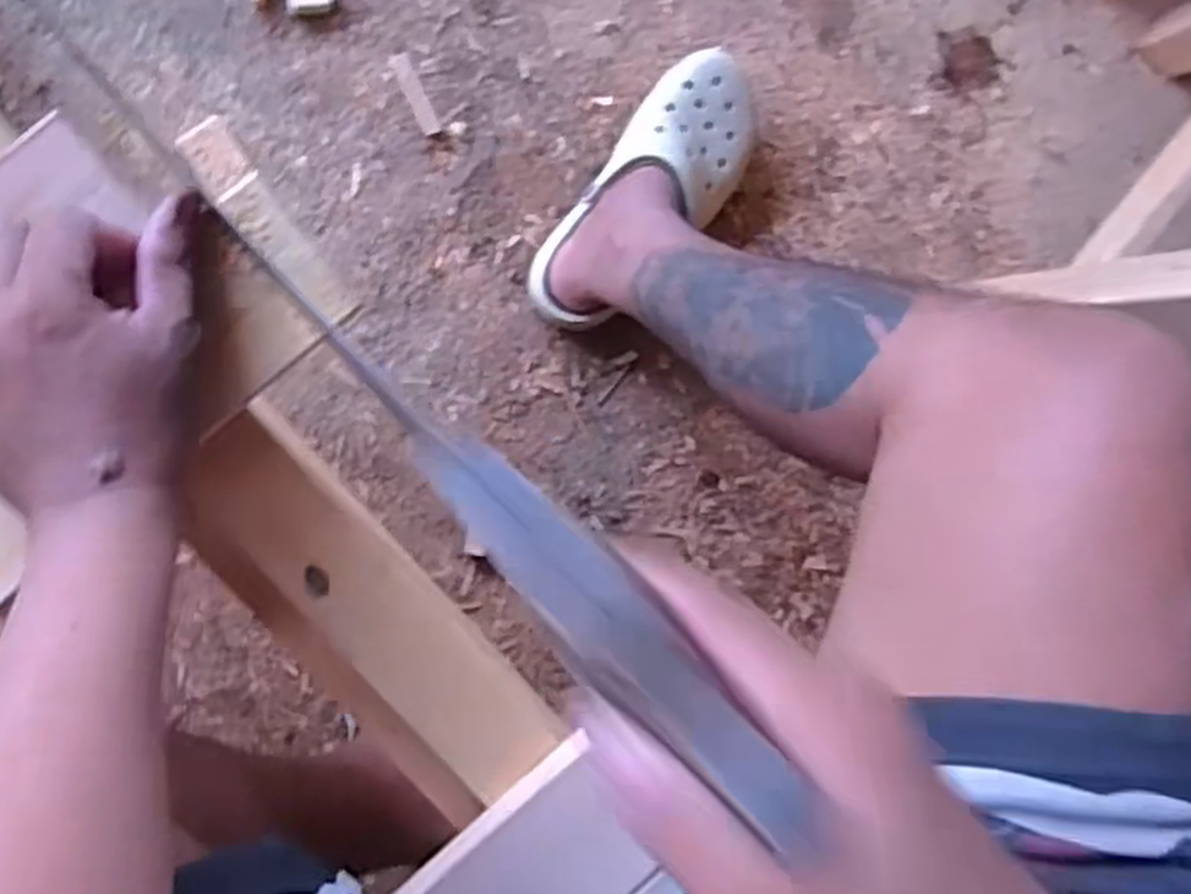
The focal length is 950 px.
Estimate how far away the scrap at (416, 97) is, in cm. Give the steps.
Endpoints: (393, 54), (438, 139)
Physical size ≈ 8.6 cm
Size in the image = √((438 - 393)² + (139 - 54)²) = 96 px
Distance from the camera = focal length × physical size / size in the image = 950 × 8.6 / 96 = 85.1 cm
